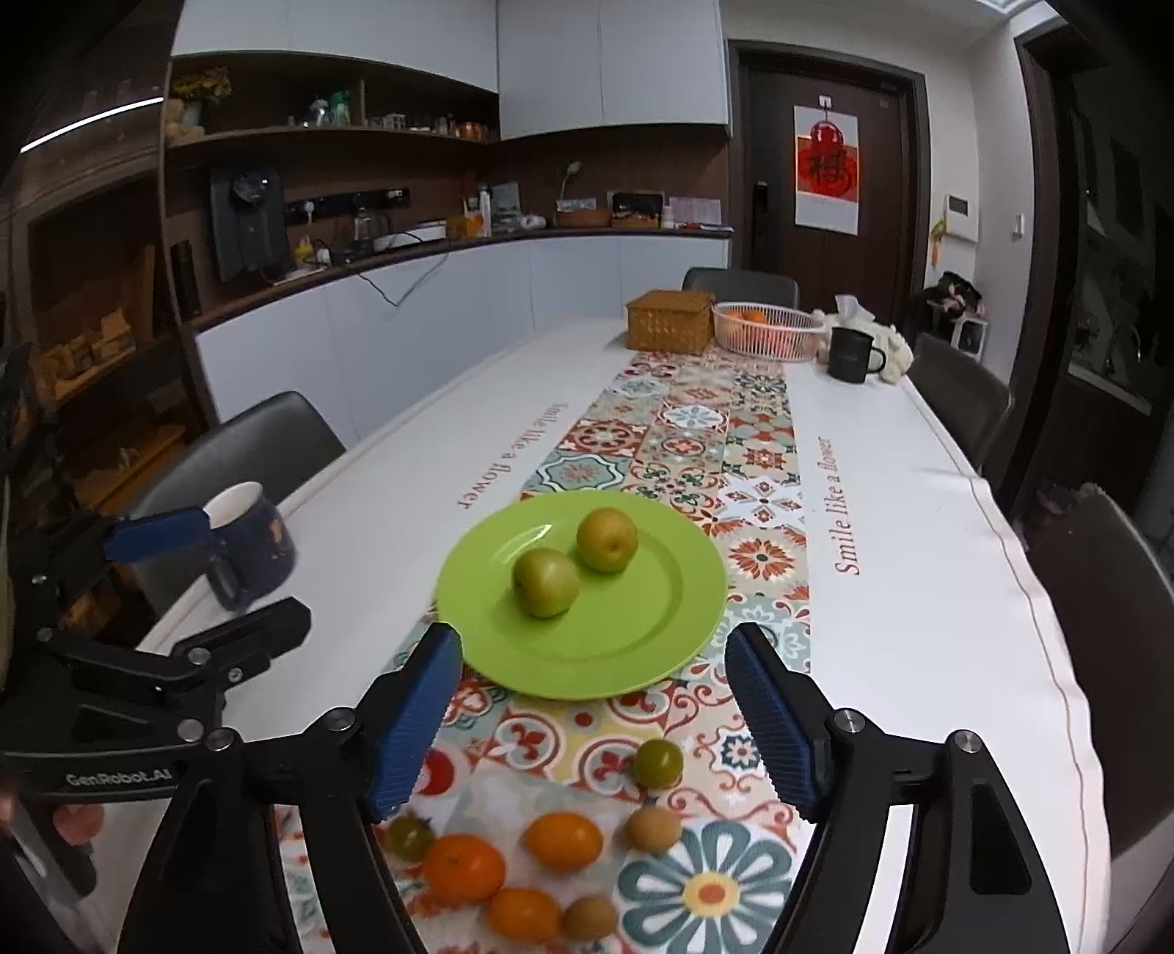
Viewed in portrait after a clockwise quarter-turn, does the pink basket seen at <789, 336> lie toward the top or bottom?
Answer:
bottom
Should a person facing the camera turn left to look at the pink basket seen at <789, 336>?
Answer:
yes
